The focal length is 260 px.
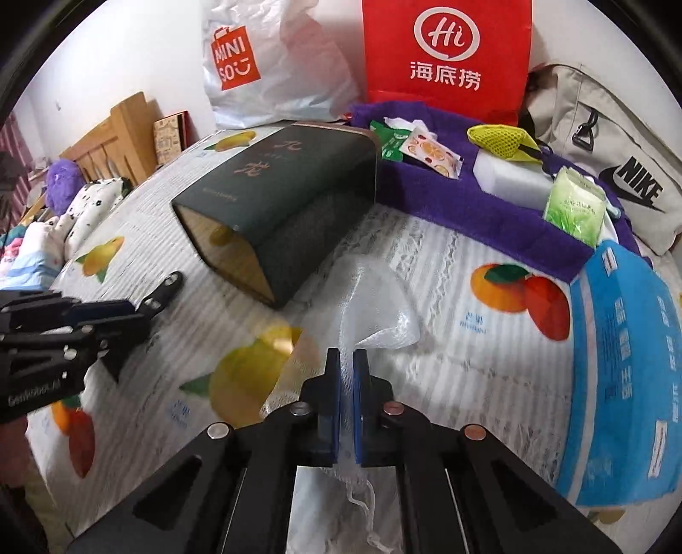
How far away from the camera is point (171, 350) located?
0.13m

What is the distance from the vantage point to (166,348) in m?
0.13

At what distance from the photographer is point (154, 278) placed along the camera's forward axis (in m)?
0.17

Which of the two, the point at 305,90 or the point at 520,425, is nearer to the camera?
the point at 520,425

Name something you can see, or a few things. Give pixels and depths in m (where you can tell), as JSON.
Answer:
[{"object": "fruit-print cloth", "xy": [448, 384], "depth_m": 0.118}, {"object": "white mesh bag", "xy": [375, 307]}, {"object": "green packet", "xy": [576, 205]}, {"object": "fruit-print sachet", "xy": [431, 154], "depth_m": 0.215}, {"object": "yellow mesh pouch", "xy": [499, 139]}, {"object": "white shopping bag", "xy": [273, 64]}]

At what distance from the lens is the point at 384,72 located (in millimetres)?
272

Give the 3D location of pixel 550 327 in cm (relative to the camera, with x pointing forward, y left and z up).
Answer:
(13.2, -13.2, -2.4)

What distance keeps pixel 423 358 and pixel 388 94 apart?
1.189ft

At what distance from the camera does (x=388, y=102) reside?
0.29 m

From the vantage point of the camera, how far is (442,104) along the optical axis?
27.9 centimetres

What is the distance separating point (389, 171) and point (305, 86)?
228 mm

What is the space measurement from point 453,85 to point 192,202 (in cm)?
34.5

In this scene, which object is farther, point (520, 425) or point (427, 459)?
point (520, 425)

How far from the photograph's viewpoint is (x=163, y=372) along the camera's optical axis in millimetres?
122

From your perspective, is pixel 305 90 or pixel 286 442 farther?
pixel 305 90

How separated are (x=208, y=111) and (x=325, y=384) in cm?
74.6

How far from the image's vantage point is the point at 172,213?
0.714 feet

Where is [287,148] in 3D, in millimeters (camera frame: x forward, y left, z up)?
(139, 36, 85)
